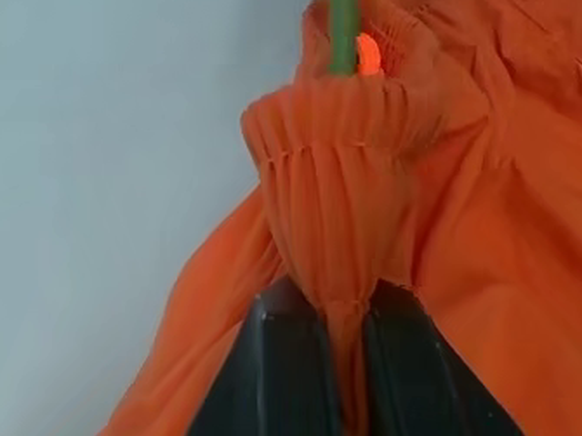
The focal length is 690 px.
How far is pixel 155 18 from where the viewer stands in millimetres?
281

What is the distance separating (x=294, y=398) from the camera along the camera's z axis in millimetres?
66

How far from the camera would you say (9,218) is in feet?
0.869

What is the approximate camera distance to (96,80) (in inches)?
10.89

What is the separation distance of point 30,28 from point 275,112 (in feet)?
0.804

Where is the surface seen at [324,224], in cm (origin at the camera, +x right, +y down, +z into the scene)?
(0.4, 0.1, 8.0)

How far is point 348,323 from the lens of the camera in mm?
78

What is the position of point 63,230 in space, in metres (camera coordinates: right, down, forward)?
(-0.088, 0.005, 0.257)

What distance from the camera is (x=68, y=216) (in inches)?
10.20

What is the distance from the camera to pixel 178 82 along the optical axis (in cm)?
26.8

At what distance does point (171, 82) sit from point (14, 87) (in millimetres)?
72

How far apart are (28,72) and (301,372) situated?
25.7 centimetres

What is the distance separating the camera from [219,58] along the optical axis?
0.267 m

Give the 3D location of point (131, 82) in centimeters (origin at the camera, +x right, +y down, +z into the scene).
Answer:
(-6.4, -5.4, 27.3)

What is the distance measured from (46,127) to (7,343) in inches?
3.47

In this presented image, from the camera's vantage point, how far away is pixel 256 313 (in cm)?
7.5
